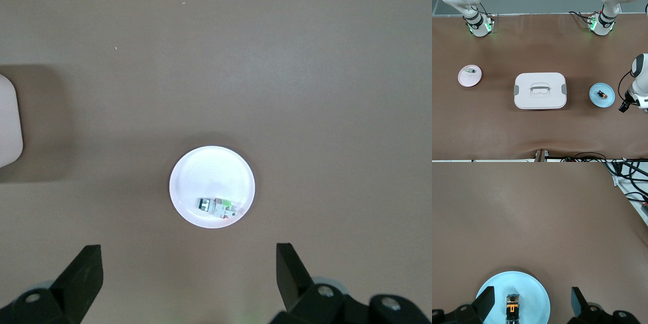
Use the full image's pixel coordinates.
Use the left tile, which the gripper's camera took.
Operator: Is the pink plate at x=192, y=179 more than 400 mm wide, edge to edge? Format: JSON
Robot: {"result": false}
Operator: How far away from the viewer does the pink plate at x=192, y=179 sit, in mm? Format: JSON
Robot: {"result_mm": 649}
